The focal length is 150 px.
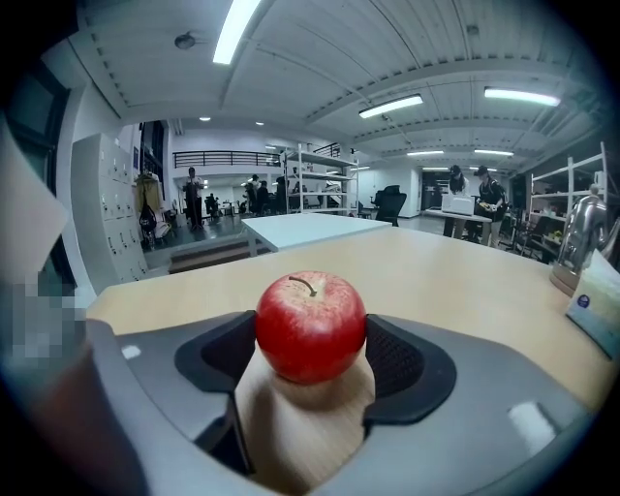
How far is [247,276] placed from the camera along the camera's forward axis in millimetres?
249

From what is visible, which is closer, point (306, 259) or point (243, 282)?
point (243, 282)

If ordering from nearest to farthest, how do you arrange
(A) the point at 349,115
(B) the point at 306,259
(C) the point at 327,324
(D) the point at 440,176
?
(C) the point at 327,324, (B) the point at 306,259, (A) the point at 349,115, (D) the point at 440,176

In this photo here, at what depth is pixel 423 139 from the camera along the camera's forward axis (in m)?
3.11

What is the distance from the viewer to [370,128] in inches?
125.25

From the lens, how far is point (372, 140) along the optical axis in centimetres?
389.8

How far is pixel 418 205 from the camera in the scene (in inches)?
202.06

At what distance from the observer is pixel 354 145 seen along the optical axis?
158.87 inches

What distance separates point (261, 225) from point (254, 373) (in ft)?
2.37

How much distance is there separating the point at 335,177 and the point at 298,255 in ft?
10.96

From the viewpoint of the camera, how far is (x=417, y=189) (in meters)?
4.88

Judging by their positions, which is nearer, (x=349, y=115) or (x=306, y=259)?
(x=306, y=259)

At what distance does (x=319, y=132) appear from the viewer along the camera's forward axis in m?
3.27

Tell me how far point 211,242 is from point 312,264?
274.9 cm

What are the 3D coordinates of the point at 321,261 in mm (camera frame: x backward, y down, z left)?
(-305, 39, -23)

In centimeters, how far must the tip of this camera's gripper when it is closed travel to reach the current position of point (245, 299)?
11.8

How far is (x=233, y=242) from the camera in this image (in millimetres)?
2597

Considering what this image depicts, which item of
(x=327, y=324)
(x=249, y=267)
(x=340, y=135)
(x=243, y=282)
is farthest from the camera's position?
(x=340, y=135)

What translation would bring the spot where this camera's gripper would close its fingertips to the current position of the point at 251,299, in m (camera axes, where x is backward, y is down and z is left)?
(-0.081, 0.026, 0.074)

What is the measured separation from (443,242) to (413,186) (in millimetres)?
5965

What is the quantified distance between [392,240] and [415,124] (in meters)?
4.28

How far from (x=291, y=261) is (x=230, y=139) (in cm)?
829.4

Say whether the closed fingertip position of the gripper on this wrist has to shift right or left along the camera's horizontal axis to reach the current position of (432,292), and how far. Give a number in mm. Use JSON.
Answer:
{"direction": "right", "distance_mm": 185}

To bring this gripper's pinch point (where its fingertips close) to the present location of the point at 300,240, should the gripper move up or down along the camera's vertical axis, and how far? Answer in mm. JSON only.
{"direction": "up", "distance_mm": 59}

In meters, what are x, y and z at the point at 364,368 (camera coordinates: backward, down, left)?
(-0.092, 0.101, -0.044)

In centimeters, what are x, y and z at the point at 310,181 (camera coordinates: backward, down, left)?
(-339.5, -148.4, -0.6)

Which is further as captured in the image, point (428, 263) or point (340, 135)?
point (340, 135)
